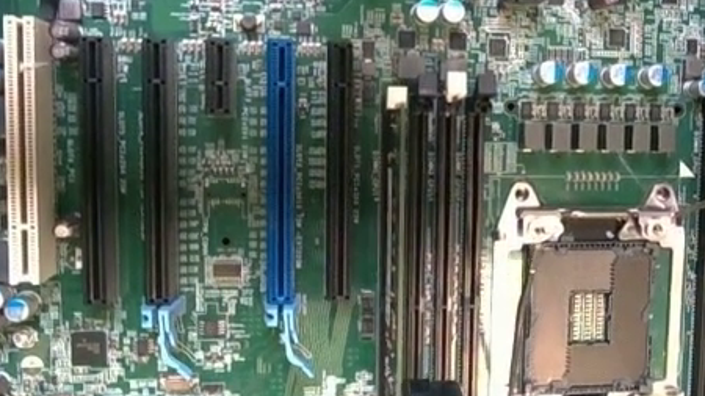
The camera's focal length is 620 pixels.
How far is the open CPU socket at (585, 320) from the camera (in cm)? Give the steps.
Real size ≈ 7.9 cm
Opposite edges: (484, 319), (682, 321)
Size in the image = √((682 − 484)² + (321 − 319)²) = 198 px
Distance = focal length × real size / size in the image = 620 × 7.9 / 198 = 24.7 cm
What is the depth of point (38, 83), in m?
0.194
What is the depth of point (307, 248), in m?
0.221
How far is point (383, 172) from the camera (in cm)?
22.1
